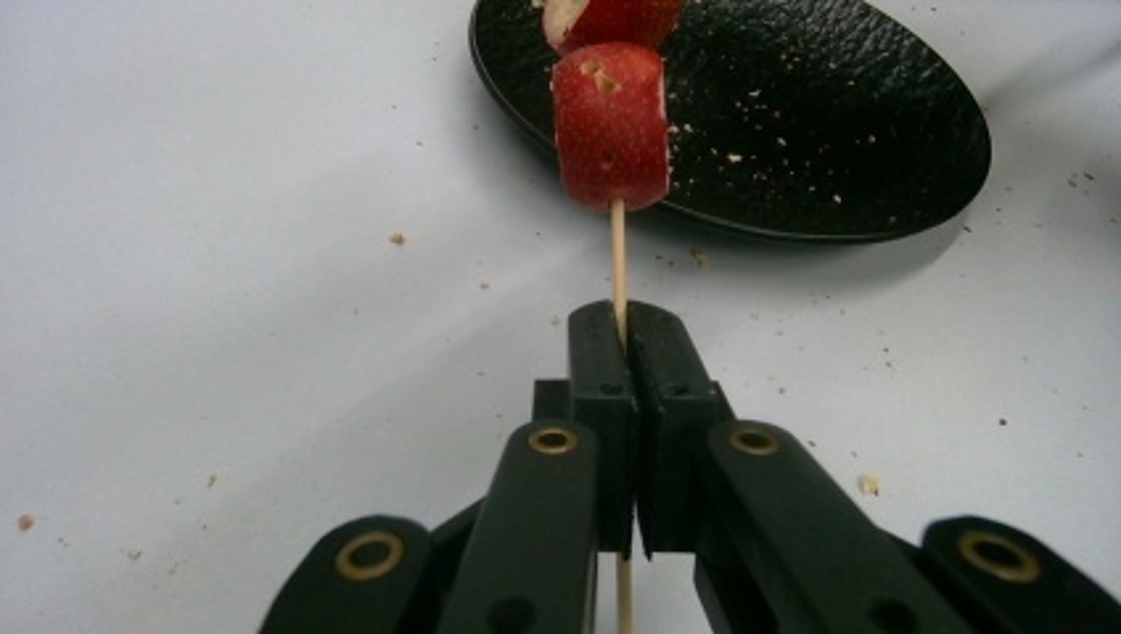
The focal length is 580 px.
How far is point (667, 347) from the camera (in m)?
0.09
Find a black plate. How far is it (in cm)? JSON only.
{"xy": [831, 138], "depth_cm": 22.7}
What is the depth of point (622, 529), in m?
0.08
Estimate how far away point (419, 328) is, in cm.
16.1
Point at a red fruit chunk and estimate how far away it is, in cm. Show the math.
Pixel: (609, 99)
Edges: (605, 46), (616, 199)
Span in the image = sqrt((616 - 605)^2 + (199 - 46)^2) = 153 px
Real span ≈ 2.5 cm
Distance = focal length * real span / span in the image = 580 * 2.5 / 153 = 9.5 cm
